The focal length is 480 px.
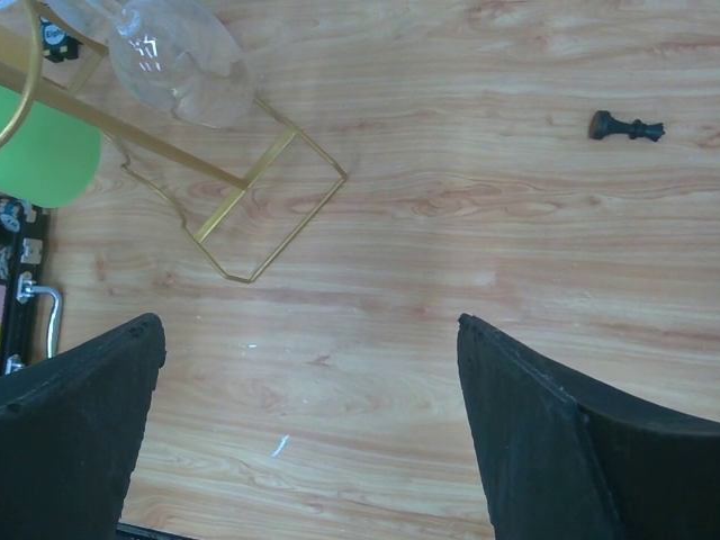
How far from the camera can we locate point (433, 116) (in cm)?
47.6

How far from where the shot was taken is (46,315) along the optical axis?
54.6cm

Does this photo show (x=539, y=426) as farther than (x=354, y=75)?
No

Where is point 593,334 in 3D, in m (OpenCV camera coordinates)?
(0.205, 0.057, 0.441)

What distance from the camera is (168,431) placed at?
1.682ft

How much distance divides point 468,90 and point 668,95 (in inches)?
6.69

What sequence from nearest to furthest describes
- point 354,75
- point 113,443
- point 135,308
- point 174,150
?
point 113,443
point 174,150
point 354,75
point 135,308

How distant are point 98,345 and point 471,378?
0.314 feet

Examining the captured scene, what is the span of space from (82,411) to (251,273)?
0.41 metres

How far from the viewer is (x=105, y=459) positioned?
4.27 inches

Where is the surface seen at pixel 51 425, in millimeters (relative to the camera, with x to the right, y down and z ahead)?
(-59, 30, 87)

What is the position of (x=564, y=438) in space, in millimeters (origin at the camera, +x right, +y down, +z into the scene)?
(33, 28, 82)

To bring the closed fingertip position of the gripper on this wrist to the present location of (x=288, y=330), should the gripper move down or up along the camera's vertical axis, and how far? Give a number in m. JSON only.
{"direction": "down", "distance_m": 0.045}

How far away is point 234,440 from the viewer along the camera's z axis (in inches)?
19.62

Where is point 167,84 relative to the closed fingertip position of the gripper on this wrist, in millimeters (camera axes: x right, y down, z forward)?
(-97, -127, 129)

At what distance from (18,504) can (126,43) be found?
0.830 feet

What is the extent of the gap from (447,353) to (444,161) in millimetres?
184

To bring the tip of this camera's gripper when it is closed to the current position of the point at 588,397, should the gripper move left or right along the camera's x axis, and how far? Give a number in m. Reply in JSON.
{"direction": "right", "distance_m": 0.056}

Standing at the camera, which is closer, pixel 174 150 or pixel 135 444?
pixel 135 444

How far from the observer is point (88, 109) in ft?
0.84

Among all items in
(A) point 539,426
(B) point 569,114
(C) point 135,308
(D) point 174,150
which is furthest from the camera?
(C) point 135,308

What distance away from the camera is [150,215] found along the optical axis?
0.53 meters

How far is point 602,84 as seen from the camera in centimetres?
44.9

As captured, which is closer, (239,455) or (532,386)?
(532,386)

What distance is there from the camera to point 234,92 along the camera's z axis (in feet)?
1.05

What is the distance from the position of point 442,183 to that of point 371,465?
28.1 centimetres

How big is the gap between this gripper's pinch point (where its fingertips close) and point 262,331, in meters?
0.36
